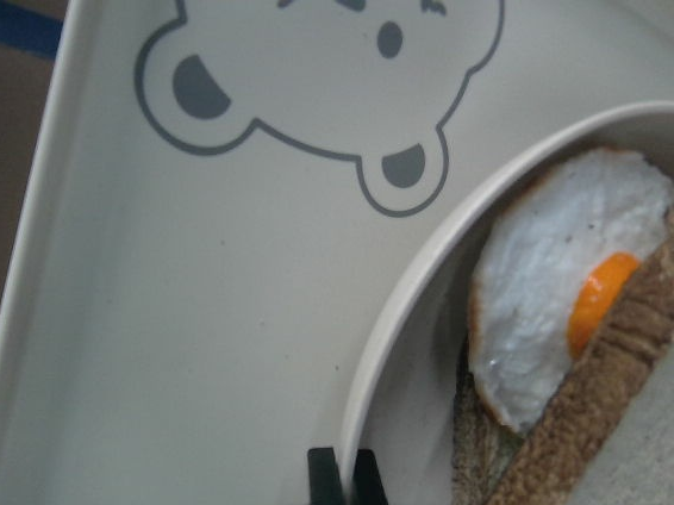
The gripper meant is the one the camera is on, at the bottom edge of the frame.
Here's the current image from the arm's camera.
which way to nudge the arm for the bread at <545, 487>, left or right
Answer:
right
